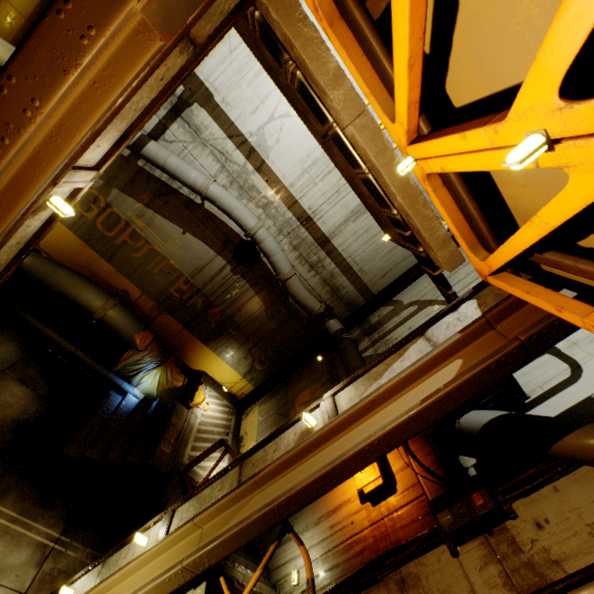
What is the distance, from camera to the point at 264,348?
1033 centimetres

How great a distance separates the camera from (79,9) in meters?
1.48

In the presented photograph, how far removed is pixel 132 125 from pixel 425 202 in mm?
2915

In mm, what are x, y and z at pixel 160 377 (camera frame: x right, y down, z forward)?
(-4163, 2441, 9031)

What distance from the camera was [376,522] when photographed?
16.1 feet

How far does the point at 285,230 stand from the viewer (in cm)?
890

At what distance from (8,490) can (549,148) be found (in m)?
8.66

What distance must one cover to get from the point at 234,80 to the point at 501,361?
27.7 ft

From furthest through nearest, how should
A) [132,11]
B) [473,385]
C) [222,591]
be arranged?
[222,591] > [473,385] > [132,11]

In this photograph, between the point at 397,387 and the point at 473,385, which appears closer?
the point at 473,385

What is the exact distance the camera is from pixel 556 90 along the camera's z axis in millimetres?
896

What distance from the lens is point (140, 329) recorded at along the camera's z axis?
8656mm

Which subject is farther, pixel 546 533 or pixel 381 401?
pixel 546 533

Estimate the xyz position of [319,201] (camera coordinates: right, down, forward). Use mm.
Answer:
(663, -2773, 8656)

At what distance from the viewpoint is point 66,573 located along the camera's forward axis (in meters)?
5.38

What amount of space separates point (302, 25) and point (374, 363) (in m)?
3.47

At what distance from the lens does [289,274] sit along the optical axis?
8.07 m

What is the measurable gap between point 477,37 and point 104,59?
7.13ft

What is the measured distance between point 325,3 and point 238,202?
19.7 ft

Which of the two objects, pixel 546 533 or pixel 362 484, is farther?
pixel 362 484

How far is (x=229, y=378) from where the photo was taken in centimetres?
1068

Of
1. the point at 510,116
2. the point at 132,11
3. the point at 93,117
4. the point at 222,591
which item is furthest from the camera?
the point at 222,591

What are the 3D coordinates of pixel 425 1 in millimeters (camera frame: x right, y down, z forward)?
(512, -1178, 1184)
